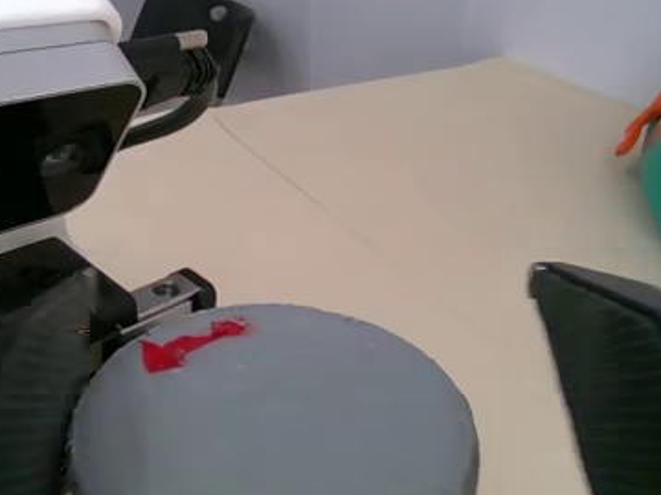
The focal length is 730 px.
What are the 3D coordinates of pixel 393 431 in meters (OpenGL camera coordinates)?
(0.007, -0.022, -0.088)

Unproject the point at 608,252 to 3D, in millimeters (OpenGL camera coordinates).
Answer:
(184, -3, -505)

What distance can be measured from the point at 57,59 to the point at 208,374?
5.9cm

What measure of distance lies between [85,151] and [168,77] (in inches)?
1.14

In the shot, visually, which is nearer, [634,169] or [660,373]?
[660,373]

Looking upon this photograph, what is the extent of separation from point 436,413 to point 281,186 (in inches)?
19.51

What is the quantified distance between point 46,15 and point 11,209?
38mm

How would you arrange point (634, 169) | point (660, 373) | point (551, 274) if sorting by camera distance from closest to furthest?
1. point (660, 373)
2. point (551, 274)
3. point (634, 169)

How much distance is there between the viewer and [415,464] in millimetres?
84

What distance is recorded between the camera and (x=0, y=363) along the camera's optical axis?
0.068m

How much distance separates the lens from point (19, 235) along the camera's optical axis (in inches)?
5.80

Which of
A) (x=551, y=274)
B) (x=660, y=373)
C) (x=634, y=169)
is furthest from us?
(x=634, y=169)

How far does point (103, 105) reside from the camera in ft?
0.404

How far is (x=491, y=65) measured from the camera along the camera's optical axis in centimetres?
85.5

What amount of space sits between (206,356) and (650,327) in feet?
0.179

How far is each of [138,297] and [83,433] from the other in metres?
0.085

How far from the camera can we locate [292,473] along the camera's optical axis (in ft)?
0.268

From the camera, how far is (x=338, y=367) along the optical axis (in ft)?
0.321

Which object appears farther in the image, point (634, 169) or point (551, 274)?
point (634, 169)

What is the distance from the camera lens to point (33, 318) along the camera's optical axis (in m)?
0.075

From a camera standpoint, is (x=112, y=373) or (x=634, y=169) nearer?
(x=112, y=373)

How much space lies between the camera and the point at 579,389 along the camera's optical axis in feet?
0.305

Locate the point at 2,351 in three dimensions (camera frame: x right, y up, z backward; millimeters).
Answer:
(-33, -10, -70)
